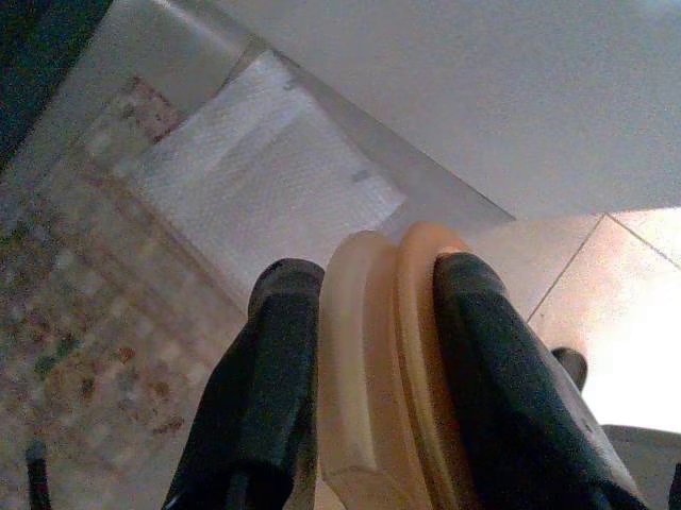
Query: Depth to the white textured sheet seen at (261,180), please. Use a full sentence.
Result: From where the picture was taken, the white textured sheet seen at (261,180) is about 63.9 cm away.
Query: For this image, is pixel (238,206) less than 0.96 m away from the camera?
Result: yes
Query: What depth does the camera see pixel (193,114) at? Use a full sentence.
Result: The distance from the camera to pixel (193,114) is 64.0 cm.
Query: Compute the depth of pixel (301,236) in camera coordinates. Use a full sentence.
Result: The distance between the lens and pixel (301,236) is 64.1 cm.
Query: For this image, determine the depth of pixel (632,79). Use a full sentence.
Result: The camera sees pixel (632,79) at a depth of 24.9 cm.
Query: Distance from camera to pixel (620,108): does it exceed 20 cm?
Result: yes
